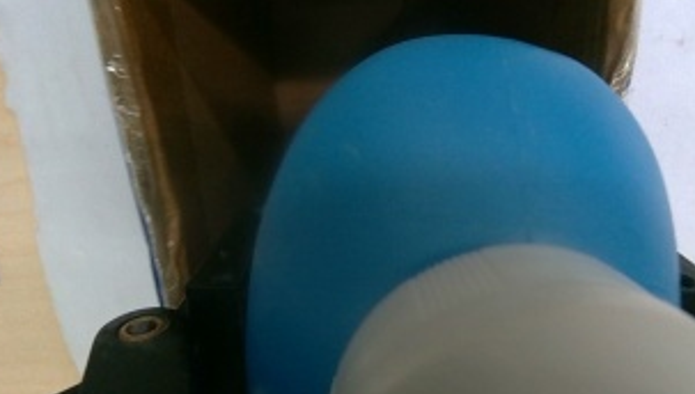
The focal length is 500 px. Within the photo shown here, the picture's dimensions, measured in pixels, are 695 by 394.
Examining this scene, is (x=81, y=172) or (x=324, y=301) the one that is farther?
(x=81, y=172)

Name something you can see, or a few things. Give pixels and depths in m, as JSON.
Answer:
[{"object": "box", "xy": [177, 97], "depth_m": 0.118}, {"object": "bottle", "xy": [466, 223], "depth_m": 0.072}]

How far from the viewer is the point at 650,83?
0.252m

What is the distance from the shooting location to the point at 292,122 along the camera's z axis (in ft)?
0.862

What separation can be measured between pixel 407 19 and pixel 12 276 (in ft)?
0.898

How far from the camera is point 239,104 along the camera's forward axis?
17.5 cm

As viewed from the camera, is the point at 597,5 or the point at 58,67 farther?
the point at 58,67

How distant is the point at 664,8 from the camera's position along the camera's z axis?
241 mm

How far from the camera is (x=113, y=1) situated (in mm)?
92

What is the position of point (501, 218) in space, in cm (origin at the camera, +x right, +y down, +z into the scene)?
(2.2, 0.3, 7.1)

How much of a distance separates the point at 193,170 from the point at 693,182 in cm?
27.2

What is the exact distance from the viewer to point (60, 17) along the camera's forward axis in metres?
0.261

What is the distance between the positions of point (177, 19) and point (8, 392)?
0.322m

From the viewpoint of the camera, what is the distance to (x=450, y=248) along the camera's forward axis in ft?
0.235

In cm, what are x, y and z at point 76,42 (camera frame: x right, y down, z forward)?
(-13.8, -7.9, 26.3)

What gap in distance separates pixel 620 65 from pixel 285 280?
0.249ft

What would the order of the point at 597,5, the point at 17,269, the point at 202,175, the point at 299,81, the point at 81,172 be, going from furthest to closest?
the point at 17,269 → the point at 81,172 → the point at 299,81 → the point at 202,175 → the point at 597,5

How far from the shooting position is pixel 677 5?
0.241 m
